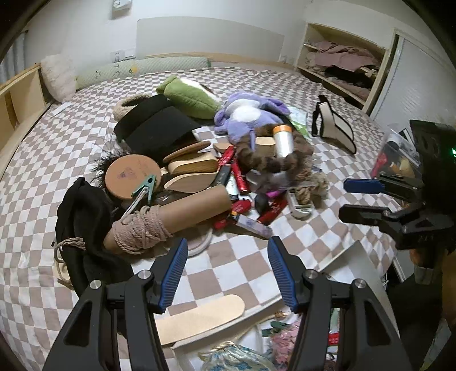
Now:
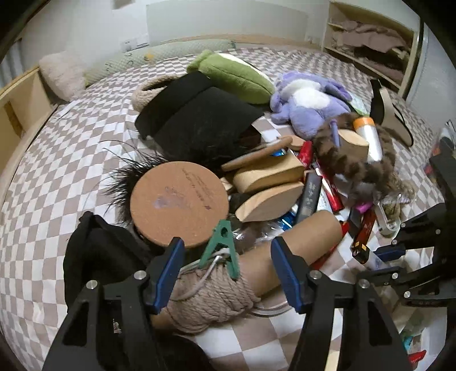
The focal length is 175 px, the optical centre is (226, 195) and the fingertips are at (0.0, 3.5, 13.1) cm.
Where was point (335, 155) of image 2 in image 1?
[244, 153]
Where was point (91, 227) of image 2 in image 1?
[81, 184]
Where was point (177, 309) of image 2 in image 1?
[119, 228]
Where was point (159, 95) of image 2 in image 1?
[132, 111]
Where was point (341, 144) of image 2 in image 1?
[255, 146]
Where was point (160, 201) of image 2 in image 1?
[122, 175]
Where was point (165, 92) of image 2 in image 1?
[135, 109]
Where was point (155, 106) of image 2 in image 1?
[128, 119]
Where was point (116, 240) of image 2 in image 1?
[95, 193]
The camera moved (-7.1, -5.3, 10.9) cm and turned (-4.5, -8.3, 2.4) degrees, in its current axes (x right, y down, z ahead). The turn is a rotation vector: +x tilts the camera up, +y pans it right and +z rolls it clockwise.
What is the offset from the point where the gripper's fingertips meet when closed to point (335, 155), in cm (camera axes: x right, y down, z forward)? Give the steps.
Match in image 1: (244, 153)
Lens distortion: too large to triangulate
Estimated depth ~ 20.0 cm
Right of the camera ~ 14.8 cm
Down from the camera ~ -5.5 cm
From the fingertips = (right, down, depth) - fingertips = (14.8, -5.5, 20.0) - (0.0, 3.5, 13.1) = (14.8, -9.0, 6.9) cm
Is that point where the fingertips would close? no
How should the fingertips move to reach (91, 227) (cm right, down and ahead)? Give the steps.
Match in image 1: (81, 184)
Lens distortion: too large to triangulate
Estimated depth ~ 11.8 cm
Right of the camera ~ -11.9 cm
Down from the camera ~ 2.8 cm
From the fingertips = (right, down, depth) - fingertips = (-11.9, 2.8, 11.8) - (0.0, 3.5, 13.1) = (-11.9, -0.7, -1.3) cm
Is that point where the fingertips would close? no
